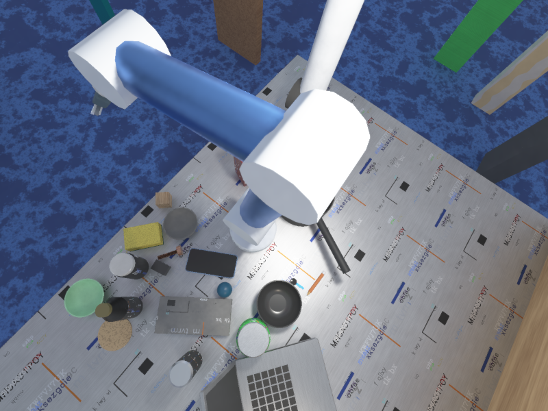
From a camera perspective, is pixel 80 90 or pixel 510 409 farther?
pixel 80 90

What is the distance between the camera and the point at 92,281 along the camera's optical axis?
0.754 m

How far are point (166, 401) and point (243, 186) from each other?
619 mm

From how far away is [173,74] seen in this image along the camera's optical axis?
14.74 inches

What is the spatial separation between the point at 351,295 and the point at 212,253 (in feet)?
1.425

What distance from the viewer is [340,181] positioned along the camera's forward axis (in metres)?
0.304

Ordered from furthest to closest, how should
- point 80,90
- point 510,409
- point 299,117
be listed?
point 80,90, point 510,409, point 299,117

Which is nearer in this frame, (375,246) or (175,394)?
(175,394)

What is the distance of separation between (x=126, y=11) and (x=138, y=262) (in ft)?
1.806

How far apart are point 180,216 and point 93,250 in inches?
35.30

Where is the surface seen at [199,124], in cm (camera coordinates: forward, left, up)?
(35.9, 9.7, 10.6)

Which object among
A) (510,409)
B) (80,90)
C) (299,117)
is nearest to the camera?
(299,117)

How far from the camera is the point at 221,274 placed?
0.796 meters

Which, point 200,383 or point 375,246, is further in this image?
point 375,246

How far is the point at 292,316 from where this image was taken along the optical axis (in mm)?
759

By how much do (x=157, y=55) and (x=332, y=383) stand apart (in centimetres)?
84.4

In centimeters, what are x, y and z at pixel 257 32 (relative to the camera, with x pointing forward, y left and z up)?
(165.7, 10.2, 104.6)

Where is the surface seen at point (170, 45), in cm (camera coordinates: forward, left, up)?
(188.8, 71.6, 110.3)

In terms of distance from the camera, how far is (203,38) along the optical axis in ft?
6.345

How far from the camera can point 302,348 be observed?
74.9 cm

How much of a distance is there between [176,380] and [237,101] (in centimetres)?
59.7

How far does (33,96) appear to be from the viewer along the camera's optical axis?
1.678 meters

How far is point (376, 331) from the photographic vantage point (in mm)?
789
